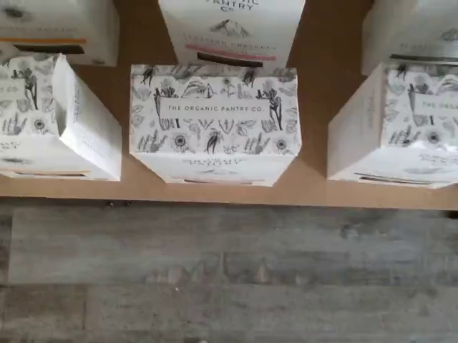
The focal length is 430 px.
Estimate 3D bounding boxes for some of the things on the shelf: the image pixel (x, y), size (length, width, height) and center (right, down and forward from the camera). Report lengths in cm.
1. white patterned box: [212, 123], [11.7, 6.8, 18.7], [-0.9, -2.7, 39.4] cm

